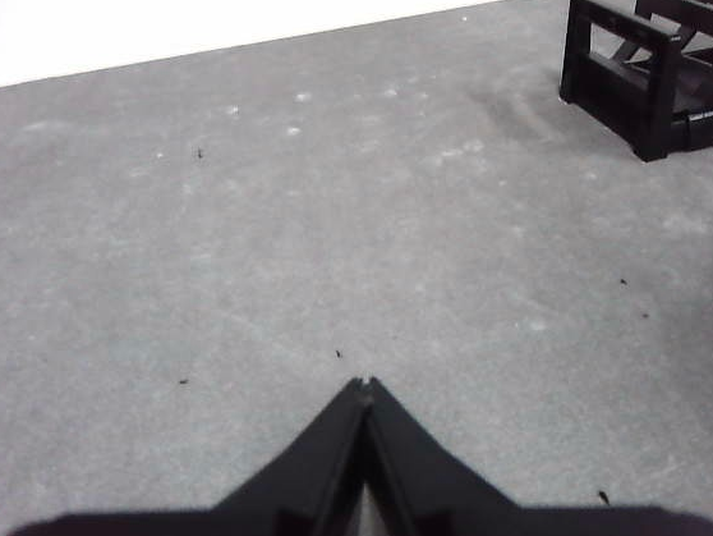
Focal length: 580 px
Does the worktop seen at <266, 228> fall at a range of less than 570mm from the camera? yes
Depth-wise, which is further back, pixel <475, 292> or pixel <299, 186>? pixel <299, 186>
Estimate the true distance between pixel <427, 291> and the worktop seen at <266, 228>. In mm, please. 119
